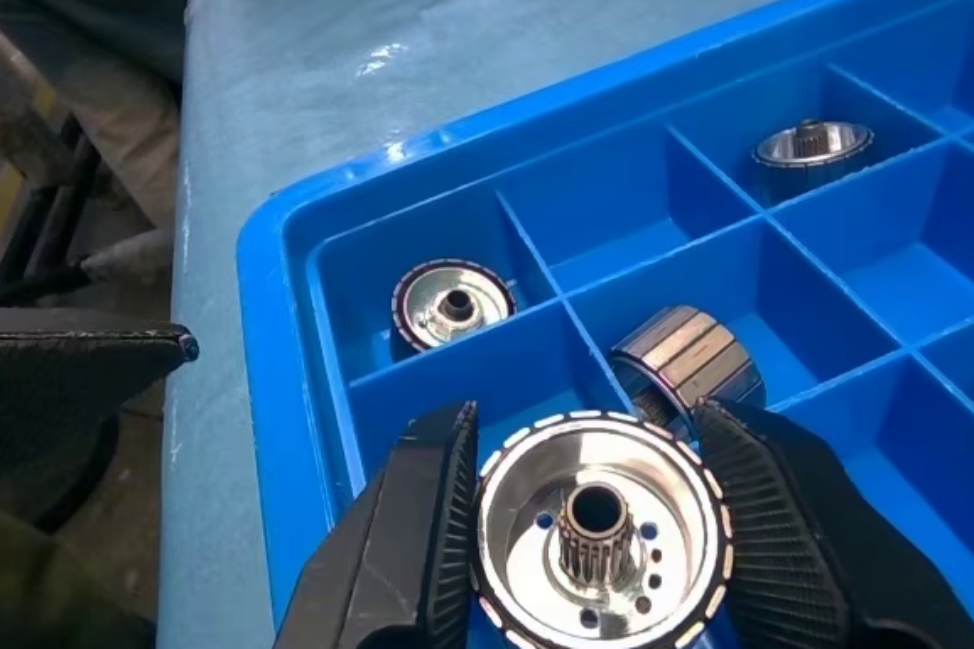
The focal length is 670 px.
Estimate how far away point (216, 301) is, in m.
0.260
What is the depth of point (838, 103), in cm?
21.0
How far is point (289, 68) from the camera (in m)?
0.392
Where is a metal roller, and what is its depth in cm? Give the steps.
Location: (605, 553)
Opposite edges: (477, 547), (732, 560)
Size in pixels = √((732 − 477)² + (560 − 547)²) = 255 px
True size ≈ 3.2 cm
Depth = focal length × true size ÷ size in pixels = 670 × 3.2 ÷ 255 = 8.4 cm
